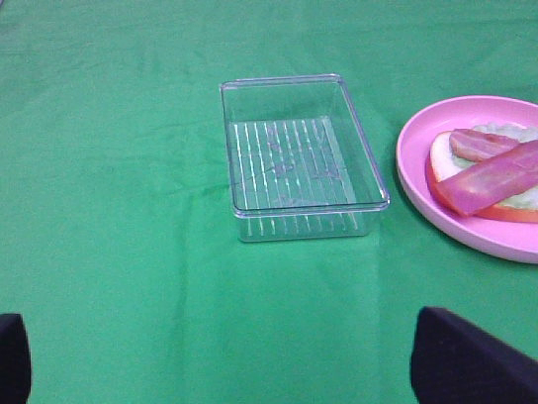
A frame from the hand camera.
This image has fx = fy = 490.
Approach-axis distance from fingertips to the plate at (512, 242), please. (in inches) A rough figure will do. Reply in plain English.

Projected onto the approach axis, the distance from the fingertips to the plate at (512, 242) comes to 12 in.

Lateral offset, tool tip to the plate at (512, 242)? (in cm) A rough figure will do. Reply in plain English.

The lateral offset of the plate at (512, 242) from the gripper fingertips is 26 cm right.

